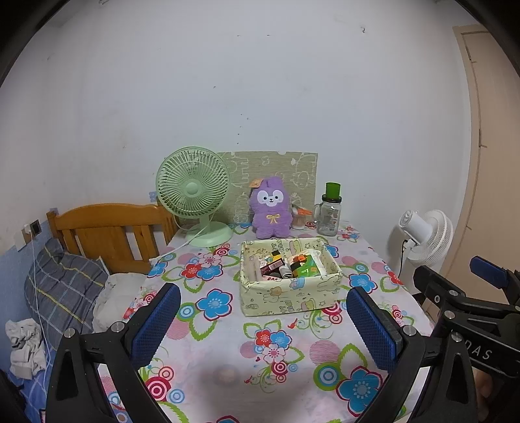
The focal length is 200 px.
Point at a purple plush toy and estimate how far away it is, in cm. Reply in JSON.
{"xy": [270, 211], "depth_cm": 67.9}
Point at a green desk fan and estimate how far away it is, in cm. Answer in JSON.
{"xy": [194, 192], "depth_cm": 52.4}
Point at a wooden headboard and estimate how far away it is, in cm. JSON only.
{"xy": [110, 231], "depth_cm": 76.3}
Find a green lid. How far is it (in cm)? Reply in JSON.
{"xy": [332, 190], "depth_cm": 65.0}
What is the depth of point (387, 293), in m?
0.418
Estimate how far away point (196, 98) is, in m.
0.599
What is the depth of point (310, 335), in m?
0.339
